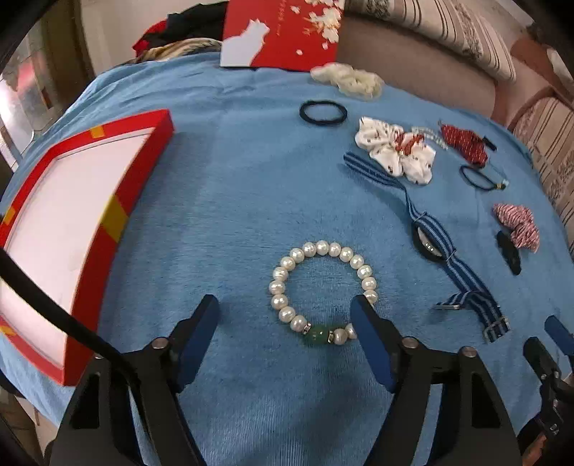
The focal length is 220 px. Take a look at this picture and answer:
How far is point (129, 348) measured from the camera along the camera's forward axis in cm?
9.9

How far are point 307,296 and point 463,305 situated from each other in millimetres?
115

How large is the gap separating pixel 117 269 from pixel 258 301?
107 mm

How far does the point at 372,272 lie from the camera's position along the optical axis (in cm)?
14.1

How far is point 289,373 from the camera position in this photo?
0.341 feet

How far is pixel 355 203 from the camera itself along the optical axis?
17.2 cm

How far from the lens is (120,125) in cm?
18.4

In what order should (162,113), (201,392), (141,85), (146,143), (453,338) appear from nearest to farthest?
(201,392) < (453,338) < (146,143) < (162,113) < (141,85)

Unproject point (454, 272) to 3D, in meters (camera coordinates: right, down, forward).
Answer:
(0.141, 0.028, 0.143)

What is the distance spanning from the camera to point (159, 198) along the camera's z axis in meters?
0.161

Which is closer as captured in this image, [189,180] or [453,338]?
[453,338]

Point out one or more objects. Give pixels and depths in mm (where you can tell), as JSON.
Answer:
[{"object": "red box tray", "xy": [67, 229]}, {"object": "pearl bracelet", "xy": [321, 291]}, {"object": "green bead", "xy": [316, 334], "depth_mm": 113}, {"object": "blue cloth", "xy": [233, 200], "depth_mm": 164}]

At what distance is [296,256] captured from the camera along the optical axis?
0.139 metres

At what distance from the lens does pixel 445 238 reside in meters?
0.150

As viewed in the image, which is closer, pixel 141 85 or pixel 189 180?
pixel 189 180

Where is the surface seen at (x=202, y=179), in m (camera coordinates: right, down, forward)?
(-0.070, -0.051, 0.173)

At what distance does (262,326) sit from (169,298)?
6.1cm
